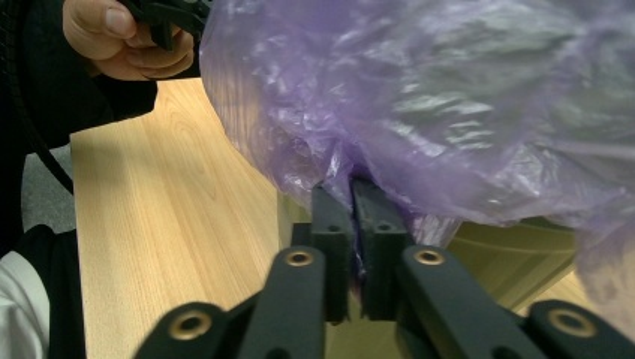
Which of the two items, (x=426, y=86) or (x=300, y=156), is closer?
(x=426, y=86)

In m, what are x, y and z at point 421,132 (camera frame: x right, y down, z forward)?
(0.030, -0.013, 0.093)

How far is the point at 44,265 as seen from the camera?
12.99 inches

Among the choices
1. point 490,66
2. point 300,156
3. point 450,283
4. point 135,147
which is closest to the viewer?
point 450,283

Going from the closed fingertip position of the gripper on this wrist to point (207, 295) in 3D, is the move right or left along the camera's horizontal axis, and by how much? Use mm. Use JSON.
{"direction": "left", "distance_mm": 98}

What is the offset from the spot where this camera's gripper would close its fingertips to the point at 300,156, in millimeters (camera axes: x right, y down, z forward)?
(-15, -15, 3)

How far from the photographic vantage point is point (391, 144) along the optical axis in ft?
0.313

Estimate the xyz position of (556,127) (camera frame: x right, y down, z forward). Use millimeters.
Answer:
(65, -14, 88)

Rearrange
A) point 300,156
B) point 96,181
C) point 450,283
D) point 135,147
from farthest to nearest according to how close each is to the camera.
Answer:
point 135,147 > point 96,181 > point 300,156 > point 450,283

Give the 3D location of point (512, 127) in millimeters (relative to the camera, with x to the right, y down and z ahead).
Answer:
(54, -14, 88)

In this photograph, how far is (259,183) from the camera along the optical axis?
382 mm

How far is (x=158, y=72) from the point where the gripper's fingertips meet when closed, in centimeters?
22.5

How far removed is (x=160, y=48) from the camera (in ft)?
0.800

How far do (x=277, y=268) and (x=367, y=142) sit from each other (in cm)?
5.0

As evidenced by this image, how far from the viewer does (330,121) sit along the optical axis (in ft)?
0.340

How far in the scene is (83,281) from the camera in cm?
26.0

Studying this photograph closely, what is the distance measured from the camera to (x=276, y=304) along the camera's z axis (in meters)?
0.056

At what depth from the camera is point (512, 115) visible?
0.289ft

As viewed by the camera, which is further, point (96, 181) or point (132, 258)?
point (96, 181)

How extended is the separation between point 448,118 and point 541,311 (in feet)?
0.173

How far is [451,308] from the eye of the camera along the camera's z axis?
55 millimetres

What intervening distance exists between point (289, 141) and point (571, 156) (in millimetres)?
84

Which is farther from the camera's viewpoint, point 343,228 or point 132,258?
point 132,258

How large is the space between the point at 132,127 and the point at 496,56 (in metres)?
0.458

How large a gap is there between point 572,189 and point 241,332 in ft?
0.305

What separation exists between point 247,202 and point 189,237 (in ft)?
0.234

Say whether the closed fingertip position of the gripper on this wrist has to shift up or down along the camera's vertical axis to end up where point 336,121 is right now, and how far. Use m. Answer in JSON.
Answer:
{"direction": "up", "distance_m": 0.025}
